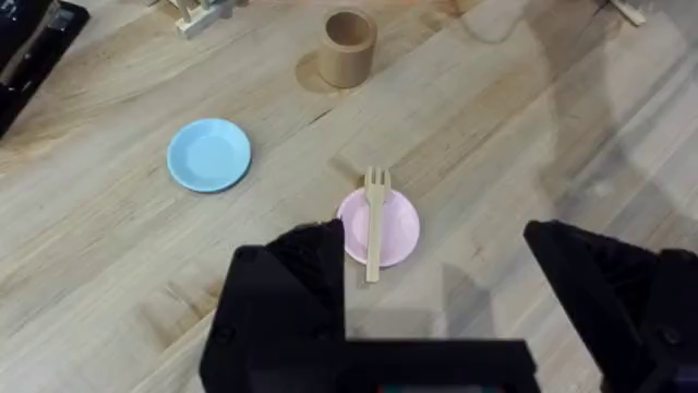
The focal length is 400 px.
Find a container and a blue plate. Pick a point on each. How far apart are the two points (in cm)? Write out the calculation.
Container: at (349, 48), depth ~ 38.6 cm
Blue plate: at (209, 155), depth ~ 39.3 cm
Difference across the image ~ 17.2 cm
Depth difference = 39.3 - 38.6 = 0.7 cm
Straight-line distance = sqrt(difference across the image**2 + depth difference**2) = sqrt(17.2**2 + 0.7**2) = 17.2 cm
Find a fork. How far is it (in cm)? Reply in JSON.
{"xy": [374, 223], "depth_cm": 37.4}
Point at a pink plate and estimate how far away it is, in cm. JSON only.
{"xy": [395, 228], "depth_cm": 37.8}
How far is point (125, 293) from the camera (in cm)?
34.6
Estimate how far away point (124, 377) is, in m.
0.32
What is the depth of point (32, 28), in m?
0.39
